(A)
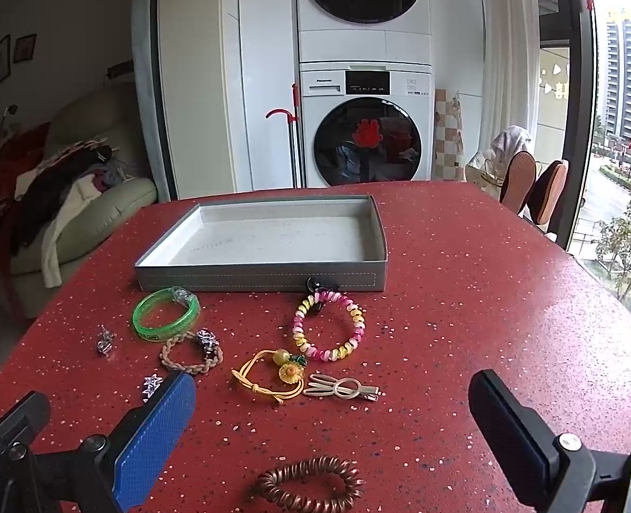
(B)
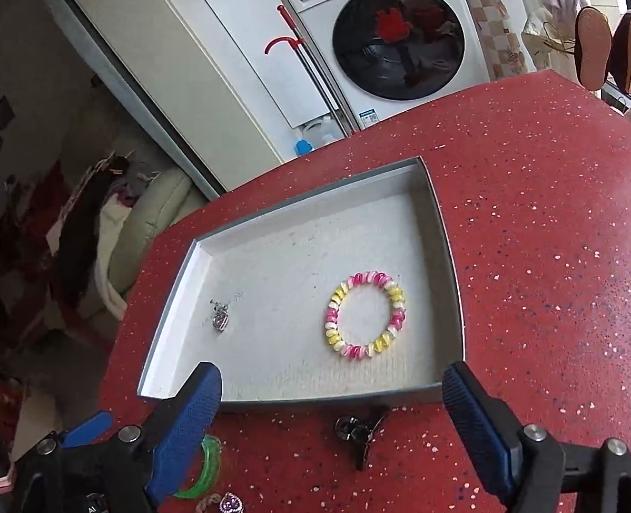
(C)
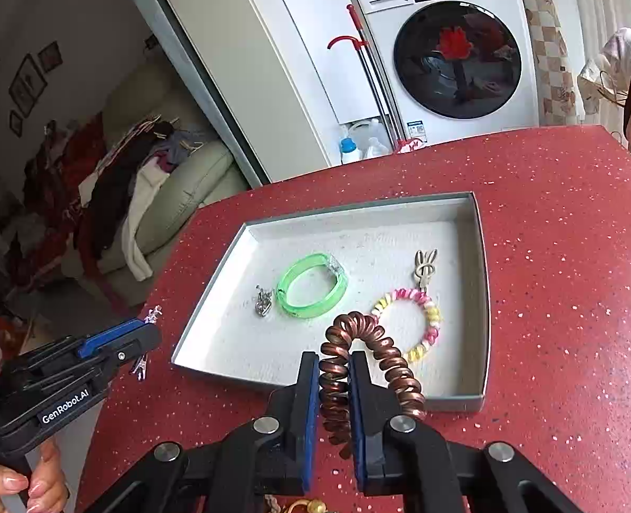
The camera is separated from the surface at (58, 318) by 192.3 cm.
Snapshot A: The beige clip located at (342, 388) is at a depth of 22.0 cm.
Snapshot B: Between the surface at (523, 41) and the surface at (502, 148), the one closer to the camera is the surface at (502, 148).
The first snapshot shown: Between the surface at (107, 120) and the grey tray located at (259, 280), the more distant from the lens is the surface at (107, 120).
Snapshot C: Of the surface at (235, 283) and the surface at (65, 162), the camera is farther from the surface at (65, 162).
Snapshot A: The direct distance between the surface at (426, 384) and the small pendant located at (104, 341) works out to 30.3 cm.
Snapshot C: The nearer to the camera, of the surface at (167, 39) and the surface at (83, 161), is the surface at (167, 39).
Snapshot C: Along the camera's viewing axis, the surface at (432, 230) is 32.6 cm out.
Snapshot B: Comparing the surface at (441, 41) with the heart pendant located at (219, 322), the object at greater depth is the surface at (441, 41).
